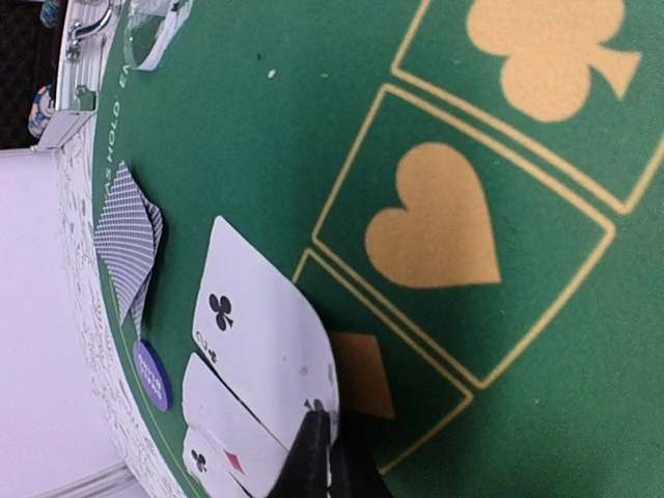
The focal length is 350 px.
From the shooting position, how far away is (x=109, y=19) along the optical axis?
0.174 meters

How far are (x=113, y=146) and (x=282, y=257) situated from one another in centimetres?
15.9

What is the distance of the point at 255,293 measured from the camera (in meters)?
0.108

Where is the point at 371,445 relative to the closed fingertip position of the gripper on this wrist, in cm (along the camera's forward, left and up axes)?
(-0.5, -1.2, -0.5)

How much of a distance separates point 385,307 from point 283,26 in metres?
0.080

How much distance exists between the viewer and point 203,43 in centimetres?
11.1

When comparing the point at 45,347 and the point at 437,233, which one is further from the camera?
the point at 45,347

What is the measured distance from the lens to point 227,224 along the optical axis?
11.3 centimetres

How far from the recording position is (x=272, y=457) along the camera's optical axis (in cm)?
11.8

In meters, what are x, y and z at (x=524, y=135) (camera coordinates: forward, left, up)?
(0.055, -0.035, 0.020)

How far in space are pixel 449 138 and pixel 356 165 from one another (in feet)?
0.075

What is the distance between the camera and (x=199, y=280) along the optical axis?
0.429ft

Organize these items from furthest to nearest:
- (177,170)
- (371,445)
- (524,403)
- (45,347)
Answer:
(45,347), (177,170), (371,445), (524,403)

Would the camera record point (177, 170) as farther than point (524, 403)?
Yes

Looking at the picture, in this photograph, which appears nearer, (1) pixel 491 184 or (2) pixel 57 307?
(1) pixel 491 184

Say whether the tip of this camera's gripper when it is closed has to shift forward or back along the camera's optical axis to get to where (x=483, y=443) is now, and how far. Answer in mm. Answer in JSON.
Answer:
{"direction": "back", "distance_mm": 27}

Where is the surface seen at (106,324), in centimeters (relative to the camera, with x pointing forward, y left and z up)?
(26.3, 19.6, -7.0)

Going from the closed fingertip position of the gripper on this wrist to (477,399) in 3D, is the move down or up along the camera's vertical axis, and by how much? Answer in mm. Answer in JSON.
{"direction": "up", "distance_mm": 18}

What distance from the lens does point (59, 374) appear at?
0.377 meters

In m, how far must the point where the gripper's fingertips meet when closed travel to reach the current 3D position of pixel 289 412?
0.019

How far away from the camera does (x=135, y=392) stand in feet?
0.769

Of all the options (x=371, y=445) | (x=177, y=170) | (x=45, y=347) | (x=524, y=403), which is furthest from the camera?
(x=45, y=347)

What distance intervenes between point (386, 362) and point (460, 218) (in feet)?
0.128

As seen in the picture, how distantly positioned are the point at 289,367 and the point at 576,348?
78mm

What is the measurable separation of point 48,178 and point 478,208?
49.5 centimetres

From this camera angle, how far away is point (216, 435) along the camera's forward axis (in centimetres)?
14.0

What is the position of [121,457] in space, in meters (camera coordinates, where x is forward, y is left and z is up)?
(0.437, 0.339, -0.346)
